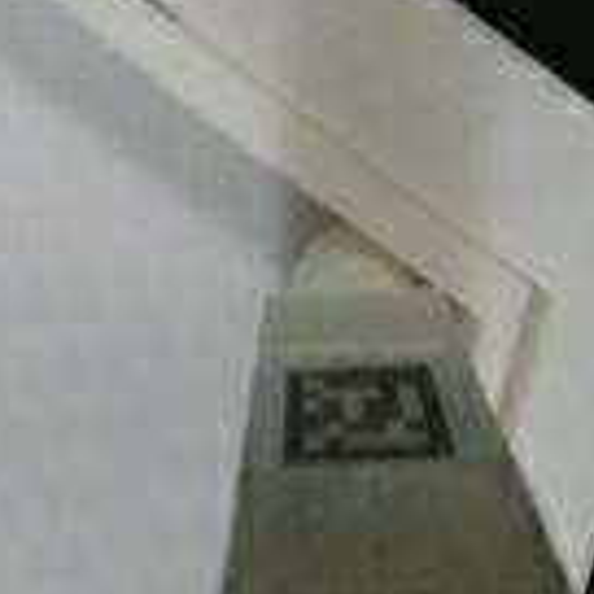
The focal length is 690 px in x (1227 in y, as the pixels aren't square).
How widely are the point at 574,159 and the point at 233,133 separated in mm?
61

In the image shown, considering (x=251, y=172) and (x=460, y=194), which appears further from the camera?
(x=251, y=172)

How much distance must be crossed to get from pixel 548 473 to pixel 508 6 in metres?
0.056

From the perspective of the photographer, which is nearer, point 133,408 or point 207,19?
point 207,19

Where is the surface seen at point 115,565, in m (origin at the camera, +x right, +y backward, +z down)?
(-0.042, -0.164, 0.035)

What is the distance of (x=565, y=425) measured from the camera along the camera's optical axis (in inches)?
5.05

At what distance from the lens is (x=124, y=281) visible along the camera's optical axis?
155 mm

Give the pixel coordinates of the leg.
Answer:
(382, 535)

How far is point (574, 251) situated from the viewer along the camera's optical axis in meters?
0.124

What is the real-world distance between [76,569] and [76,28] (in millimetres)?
70

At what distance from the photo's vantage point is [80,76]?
150mm

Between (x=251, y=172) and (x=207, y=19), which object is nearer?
(x=207, y=19)

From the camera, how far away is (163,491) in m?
0.161

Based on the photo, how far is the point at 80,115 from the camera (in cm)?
15.1

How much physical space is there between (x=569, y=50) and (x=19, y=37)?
11.7 centimetres

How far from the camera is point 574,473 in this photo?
5.08 inches

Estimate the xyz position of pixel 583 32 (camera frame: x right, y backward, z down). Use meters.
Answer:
(0.061, -0.145, -0.032)

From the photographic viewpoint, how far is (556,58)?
14.6 centimetres
